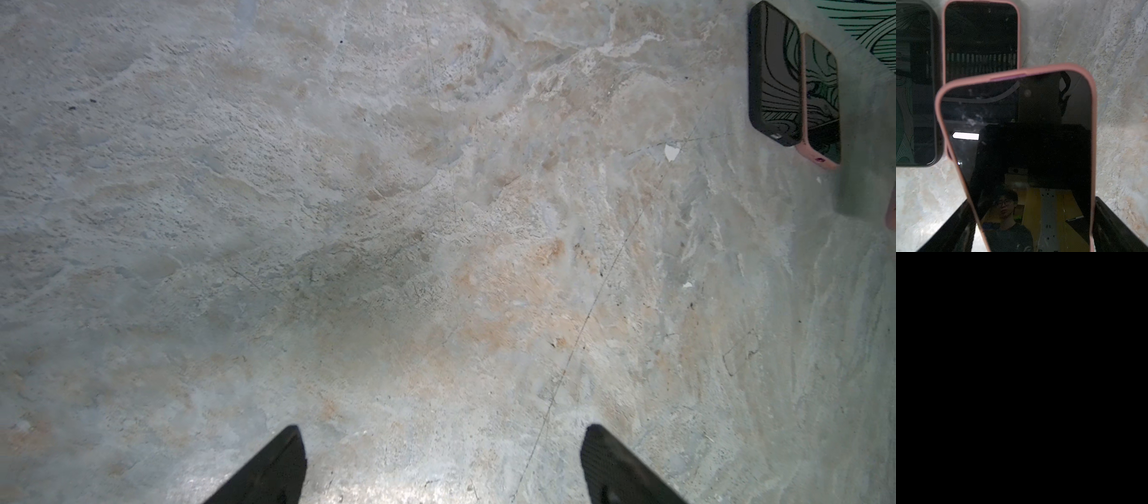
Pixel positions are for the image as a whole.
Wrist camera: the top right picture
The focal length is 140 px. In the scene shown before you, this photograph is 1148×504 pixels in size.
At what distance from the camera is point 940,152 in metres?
0.16

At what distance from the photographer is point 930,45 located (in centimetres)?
14.1

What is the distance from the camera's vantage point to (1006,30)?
13.6 cm

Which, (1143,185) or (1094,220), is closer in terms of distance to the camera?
(1094,220)

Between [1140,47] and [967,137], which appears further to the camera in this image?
[1140,47]

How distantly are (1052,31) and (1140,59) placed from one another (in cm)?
9.9

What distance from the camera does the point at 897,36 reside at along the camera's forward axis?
14.1cm

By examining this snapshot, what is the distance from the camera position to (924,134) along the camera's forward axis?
0.15 metres

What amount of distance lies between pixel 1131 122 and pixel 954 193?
209 millimetres

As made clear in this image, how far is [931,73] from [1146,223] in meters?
0.28

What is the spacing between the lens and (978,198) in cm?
8.3

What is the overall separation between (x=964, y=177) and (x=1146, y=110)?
18.7 cm

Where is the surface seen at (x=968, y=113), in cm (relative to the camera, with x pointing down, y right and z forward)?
(-0.5, -2.5, 6.9)

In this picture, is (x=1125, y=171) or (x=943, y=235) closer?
(x=943, y=235)

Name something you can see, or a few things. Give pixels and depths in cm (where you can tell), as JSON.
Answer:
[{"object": "pink case", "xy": [1043, 71], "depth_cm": 6.2}, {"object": "phone", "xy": [1022, 135]}]

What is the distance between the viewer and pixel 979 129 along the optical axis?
0.233ft

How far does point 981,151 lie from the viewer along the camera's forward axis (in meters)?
0.07

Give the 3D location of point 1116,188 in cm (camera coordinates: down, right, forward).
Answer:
(6.7, 10.8, 15.5)
